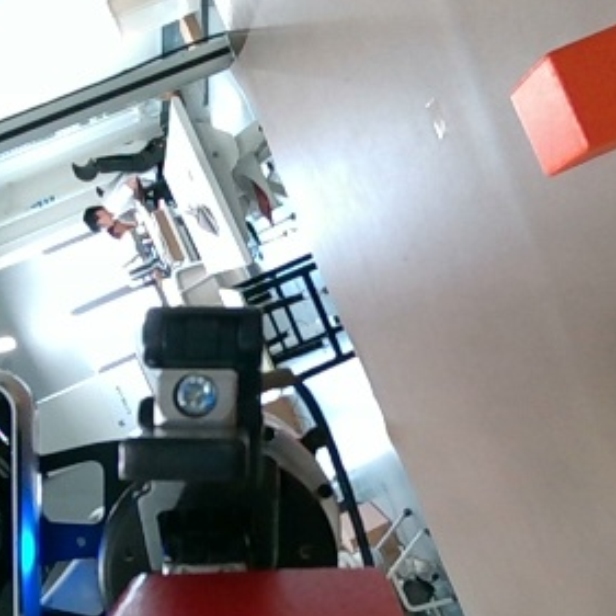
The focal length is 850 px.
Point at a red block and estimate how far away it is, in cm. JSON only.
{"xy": [590, 97], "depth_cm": 39.0}
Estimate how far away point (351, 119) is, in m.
0.867
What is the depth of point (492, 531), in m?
1.031
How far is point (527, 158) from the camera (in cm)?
55.3
